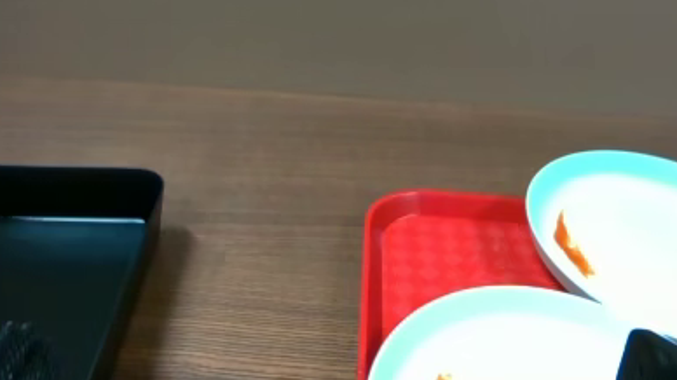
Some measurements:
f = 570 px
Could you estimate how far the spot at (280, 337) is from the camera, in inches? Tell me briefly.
The spot at (280, 337) is at a depth of 12.7 inches.
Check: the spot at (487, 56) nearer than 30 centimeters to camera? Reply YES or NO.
NO
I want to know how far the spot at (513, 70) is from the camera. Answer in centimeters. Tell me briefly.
The distance between the lens and the spot at (513, 70) is 59.0 centimeters.
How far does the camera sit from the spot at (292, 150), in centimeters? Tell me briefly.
The distance between the lens and the spot at (292, 150) is 50.0 centimeters.
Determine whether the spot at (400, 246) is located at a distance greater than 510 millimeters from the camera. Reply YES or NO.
NO
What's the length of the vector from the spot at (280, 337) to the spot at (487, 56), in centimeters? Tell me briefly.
Measured point to point, the spot at (280, 337) and the spot at (487, 56) are 38.9 centimeters apart.
